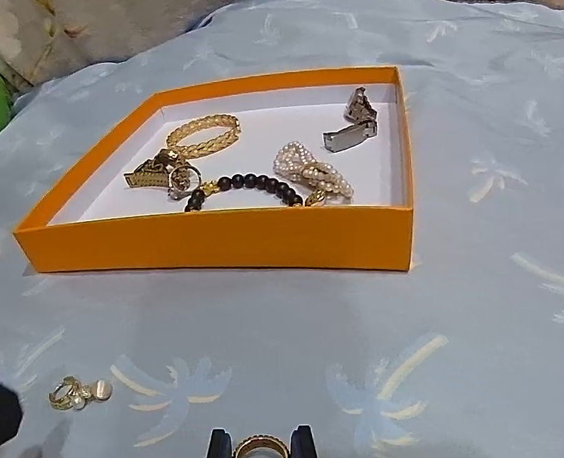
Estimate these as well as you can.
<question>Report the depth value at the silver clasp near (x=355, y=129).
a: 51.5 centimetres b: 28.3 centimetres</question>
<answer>b</answer>
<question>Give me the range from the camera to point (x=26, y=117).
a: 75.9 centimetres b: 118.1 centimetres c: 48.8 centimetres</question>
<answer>c</answer>
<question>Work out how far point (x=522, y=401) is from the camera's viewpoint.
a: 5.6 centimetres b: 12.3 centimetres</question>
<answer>b</answer>
